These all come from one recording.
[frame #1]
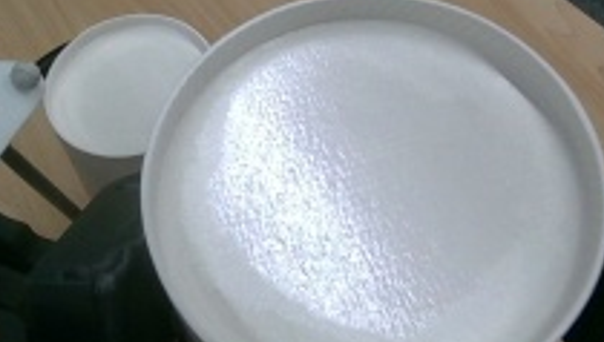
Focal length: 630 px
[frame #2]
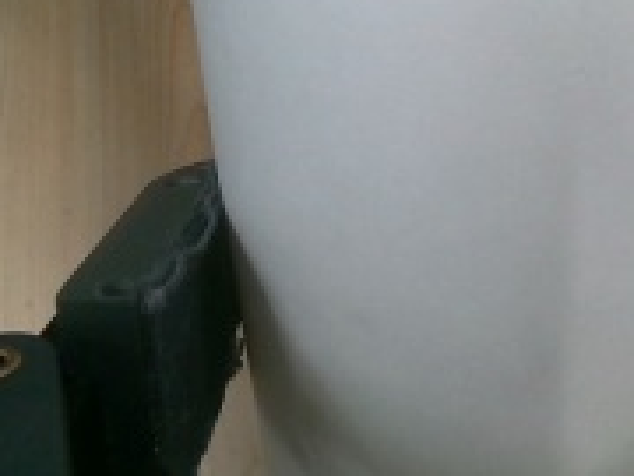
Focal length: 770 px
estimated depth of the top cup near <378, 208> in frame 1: 8 centimeters
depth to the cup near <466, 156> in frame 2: 6 centimeters
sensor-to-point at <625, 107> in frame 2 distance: 6 centimeters
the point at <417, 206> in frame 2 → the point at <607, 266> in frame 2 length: 2 centimeters
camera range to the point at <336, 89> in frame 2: 7 centimeters
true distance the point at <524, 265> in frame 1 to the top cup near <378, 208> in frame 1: 2 centimeters
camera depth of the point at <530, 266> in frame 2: 7 centimeters
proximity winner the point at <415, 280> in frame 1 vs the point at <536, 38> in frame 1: the point at <415, 280> in frame 1
